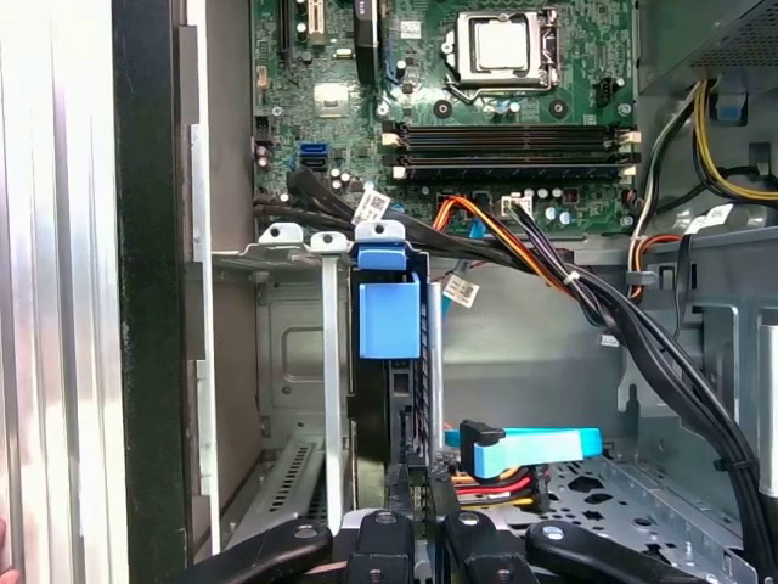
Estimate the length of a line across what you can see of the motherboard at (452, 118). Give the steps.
Real size ≈ 24.2 cm
Endpoints: (254, 118), (632, 118)
Size in the image = 632 - 254 = 378 px
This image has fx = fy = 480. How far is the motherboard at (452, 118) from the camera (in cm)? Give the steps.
Distance = focal length × real size / size in the image = 480 × 24.2 / 378 = 30.7 cm
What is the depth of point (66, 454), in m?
0.322
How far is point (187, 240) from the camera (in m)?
0.152
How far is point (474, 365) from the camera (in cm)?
32.8
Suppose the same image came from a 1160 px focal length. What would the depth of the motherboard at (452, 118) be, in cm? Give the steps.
Distance = focal length × real size / size in the image = 1160 × 24.2 / 378 = 74.3 cm
